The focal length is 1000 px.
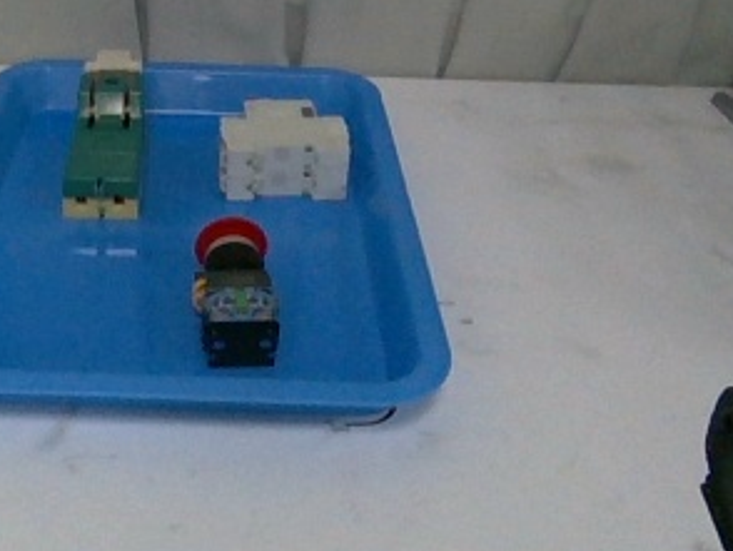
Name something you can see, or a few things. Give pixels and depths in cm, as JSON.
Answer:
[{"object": "blue tray", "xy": [3, 317], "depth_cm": 49.4}, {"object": "button", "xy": [238, 285], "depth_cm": 48.1}]

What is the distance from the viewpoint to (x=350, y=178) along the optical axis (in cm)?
62.3

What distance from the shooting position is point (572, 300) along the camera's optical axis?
0.566 meters

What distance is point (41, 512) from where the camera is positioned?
40.5 centimetres

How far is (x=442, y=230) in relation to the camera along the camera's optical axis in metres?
0.605

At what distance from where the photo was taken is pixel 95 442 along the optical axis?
44.0cm

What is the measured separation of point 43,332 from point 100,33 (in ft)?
0.967

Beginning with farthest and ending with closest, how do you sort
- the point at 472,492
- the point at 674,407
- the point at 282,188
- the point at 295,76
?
the point at 295,76
the point at 282,188
the point at 674,407
the point at 472,492

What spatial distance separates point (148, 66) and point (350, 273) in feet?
0.753

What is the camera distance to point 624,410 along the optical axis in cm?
50.1

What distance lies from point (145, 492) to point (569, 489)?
0.596 ft

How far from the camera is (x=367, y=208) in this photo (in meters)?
0.593

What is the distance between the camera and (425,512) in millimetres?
436

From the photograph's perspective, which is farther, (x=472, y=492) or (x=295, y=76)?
(x=295, y=76)

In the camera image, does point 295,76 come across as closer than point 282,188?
No

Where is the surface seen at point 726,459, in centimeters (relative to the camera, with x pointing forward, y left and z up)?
(10.7, -3.5, -1.8)

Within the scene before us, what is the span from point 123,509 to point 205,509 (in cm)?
3.4

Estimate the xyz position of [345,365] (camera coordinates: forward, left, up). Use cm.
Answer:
(49.7, 1.2, -4.3)
